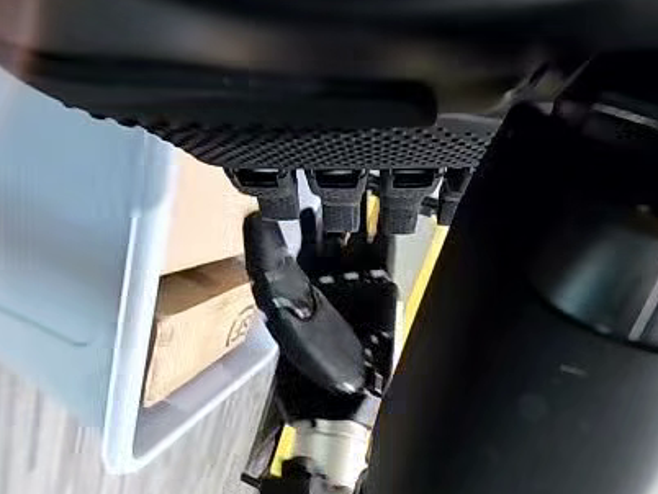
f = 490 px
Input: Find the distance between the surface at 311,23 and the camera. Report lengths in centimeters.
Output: 5.2cm
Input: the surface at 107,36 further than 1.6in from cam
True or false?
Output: True
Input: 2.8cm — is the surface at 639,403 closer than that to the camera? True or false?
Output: False
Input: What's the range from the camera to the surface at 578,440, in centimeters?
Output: 6.4cm
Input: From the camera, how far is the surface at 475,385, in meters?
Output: 0.067m
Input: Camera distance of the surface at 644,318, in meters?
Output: 0.055m
